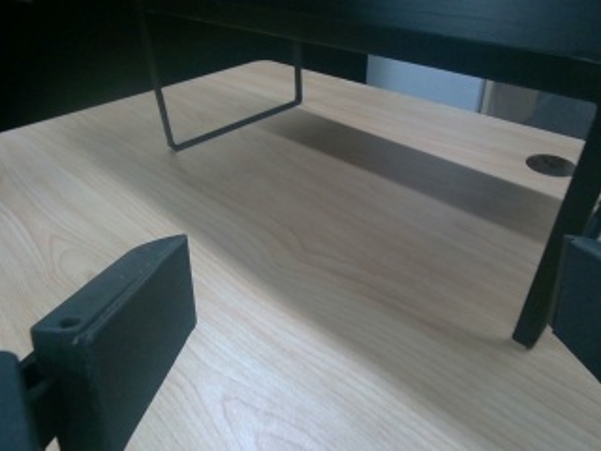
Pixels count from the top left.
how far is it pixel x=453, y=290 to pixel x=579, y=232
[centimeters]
about 13.6 cm

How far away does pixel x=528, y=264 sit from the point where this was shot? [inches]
about 13.8 in

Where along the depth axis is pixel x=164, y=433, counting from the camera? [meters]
about 0.258 m

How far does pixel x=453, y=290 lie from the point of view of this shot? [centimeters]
about 33.4 cm

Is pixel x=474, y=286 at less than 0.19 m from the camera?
no

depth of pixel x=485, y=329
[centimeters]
about 29.8 cm

